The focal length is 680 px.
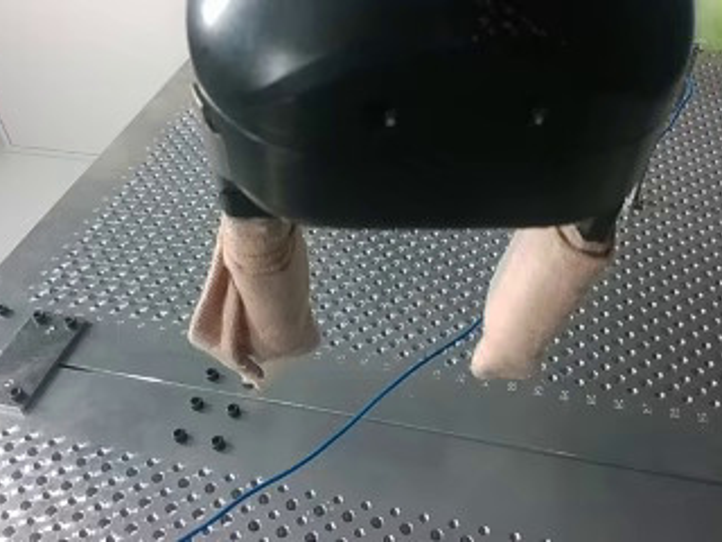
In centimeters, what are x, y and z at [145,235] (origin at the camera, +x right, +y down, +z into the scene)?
(-21.6, -3.5, 69.0)

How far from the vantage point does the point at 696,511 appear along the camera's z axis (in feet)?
1.396

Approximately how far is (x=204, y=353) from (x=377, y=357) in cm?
14.5

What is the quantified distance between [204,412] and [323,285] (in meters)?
0.165

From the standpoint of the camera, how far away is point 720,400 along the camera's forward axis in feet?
1.601

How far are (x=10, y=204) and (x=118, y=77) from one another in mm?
517

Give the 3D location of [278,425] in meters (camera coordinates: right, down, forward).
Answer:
(-0.062, 0.117, 0.515)

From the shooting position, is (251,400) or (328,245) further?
(328,245)

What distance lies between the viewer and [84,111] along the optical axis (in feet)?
7.110

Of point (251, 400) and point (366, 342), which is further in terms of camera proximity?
point (366, 342)

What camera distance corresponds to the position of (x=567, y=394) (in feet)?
1.631

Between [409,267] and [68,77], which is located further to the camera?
[68,77]

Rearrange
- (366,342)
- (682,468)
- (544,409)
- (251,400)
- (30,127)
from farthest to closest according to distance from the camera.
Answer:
1. (30,127)
2. (366,342)
3. (251,400)
4. (544,409)
5. (682,468)

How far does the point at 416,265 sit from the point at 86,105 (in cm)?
182.2

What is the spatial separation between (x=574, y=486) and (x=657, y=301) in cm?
21.5

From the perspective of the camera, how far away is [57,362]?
0.566 metres

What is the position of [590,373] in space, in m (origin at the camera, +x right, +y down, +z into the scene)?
(0.172, 0.077, 0.513)

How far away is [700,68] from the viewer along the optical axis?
904 millimetres

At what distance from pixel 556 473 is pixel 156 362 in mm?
325

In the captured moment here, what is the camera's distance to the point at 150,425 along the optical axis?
0.520 m

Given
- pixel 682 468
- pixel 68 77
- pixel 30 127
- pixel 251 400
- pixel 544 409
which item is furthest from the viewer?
pixel 30 127

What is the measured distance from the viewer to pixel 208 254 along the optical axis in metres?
0.669

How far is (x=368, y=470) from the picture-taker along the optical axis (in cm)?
48.4
